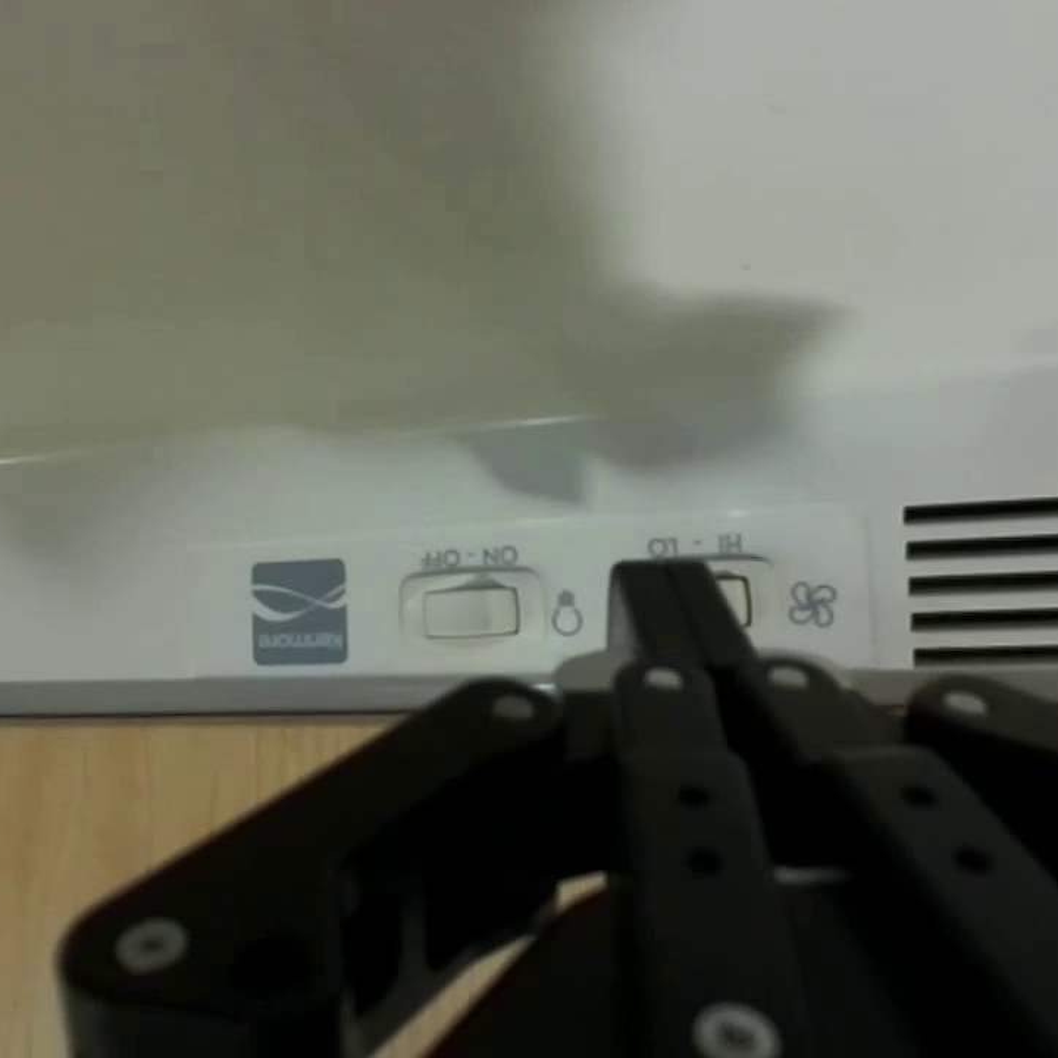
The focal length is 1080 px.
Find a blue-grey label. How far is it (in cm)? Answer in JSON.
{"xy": [301, 637], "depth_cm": 23.6}
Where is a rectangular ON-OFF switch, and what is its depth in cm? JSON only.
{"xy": [465, 612], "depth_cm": 22.6}
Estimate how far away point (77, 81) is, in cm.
15.5
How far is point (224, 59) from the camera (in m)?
0.150
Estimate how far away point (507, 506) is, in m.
0.224
